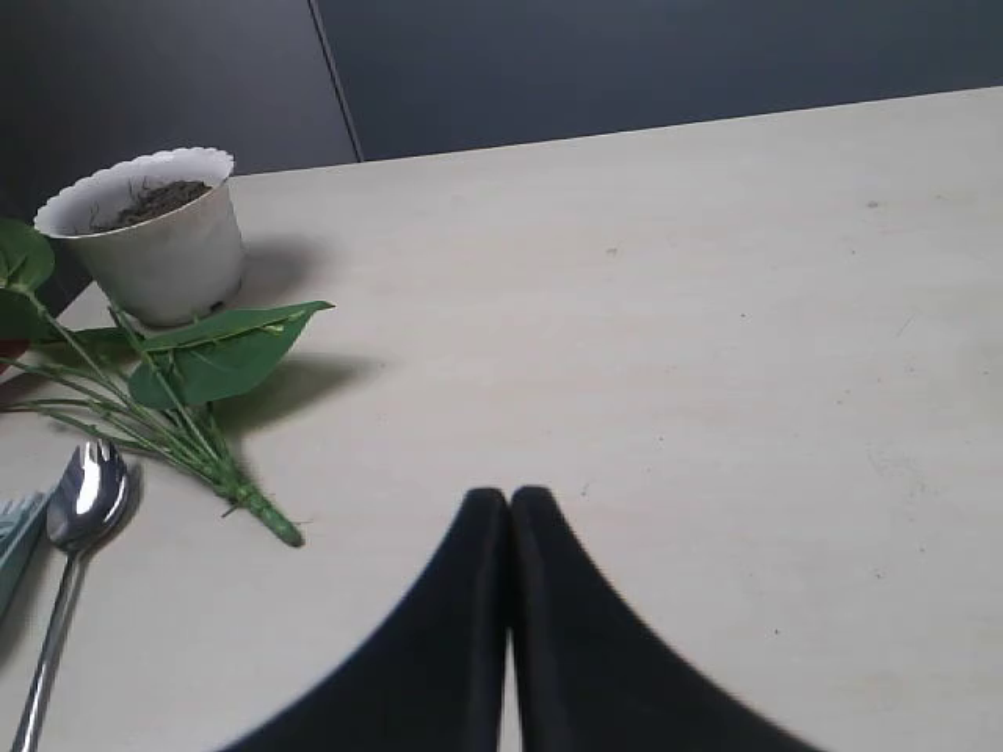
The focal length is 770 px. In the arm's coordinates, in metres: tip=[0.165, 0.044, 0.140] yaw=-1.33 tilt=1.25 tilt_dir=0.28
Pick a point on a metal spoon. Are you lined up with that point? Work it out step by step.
Metal spoon: pixel (71, 541)
Where the gripper would land if lowered straight down: below the image
Gap right in the image ≈ -0.224 m
Gap up in the image ≈ 0.151 m
Image right, in the arm's axes = (cos(yaw), sin(yaw)) = (cos(-1.33), sin(-1.33)) = (0.238, -0.971)
Image up, in the arm's axes = (-sin(yaw), cos(yaw)) = (0.971, 0.238)
Move = gap right × image right + gap up × image up = -0.224 × (0.238, -0.971) + 0.151 × (0.971, 0.238) = (0.093, 0.253) m
Goal = tip + move = (0.165, 0.044) + (0.093, 0.253) = (0.258, 0.297) m
Length of the move = √(0.093² + 0.253²) = 0.270 m
Lined up (within 0.02 m)? 0.270 ≥ 0.02, so no
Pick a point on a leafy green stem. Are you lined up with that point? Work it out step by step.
Leafy green stem: pixel (196, 394)
Where the gripper would land if lowered straight down: below the image
Gap right in the image ≈ -0.180 m
Gap up in the image ≈ 0.223 m
Image right, in the arm's axes = (cos(yaw), sin(yaw)) = (cos(-1.33), sin(-1.33)) = (0.238, -0.971)
Image up, in the arm's axes = (-sin(yaw), cos(yaw)) = (0.971, 0.238)
Move = gap right × image right + gap up × image up = -0.180 × (0.238, -0.971) + 0.223 × (0.971, 0.238) = (0.174, 0.228) m
Goal = tip + move = (0.165, 0.044) + (0.174, 0.228) = (0.339, 0.272) m
Length of the move = √(0.174² + 0.228²) = 0.287 m
Lined up (within 0.02 m)? 0.287 ≥ 0.02, so no
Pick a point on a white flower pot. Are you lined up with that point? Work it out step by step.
White flower pot: pixel (151, 235)
Where the gripper would land if lowered straight down: below the image
Gap right in the image ≈ -0.229 m
Gap up in the image ≈ 0.334 m
Image right, in the arm's axes = (cos(yaw), sin(yaw)) = (cos(-1.33), sin(-1.33)) = (0.238, -0.971)
Image up, in the arm's axes = (-sin(yaw), cos(yaw)) = (0.971, 0.238)
Move = gap right × image right + gap up × image up = -0.229 × (0.238, -0.971) + 0.334 × (0.971, 0.238) = (0.270, 0.302) m
Goal = tip + move = (0.165, 0.044) + (0.270, 0.302) = (0.435, 0.346) m
Length of the move = √(0.270² + 0.302²) = 0.405 m
Lined up (within 0.02 m)? 0.405 ≥ 0.02, so no
